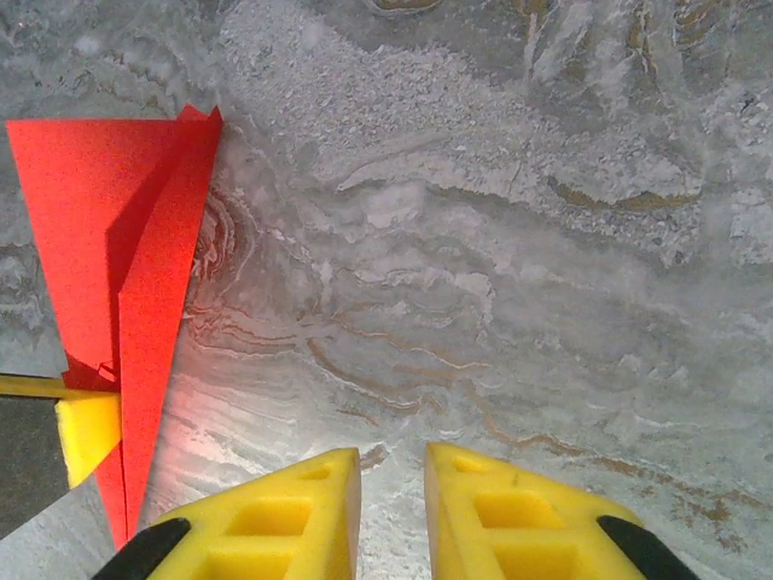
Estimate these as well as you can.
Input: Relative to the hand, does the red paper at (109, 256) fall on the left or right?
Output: The answer is left.
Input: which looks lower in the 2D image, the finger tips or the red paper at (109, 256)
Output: The finger tips are lower in the 2D image.
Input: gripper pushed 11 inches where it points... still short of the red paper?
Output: No.
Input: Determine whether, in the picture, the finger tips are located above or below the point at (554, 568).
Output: In the picture, the finger tips are above the point at (554, 568).
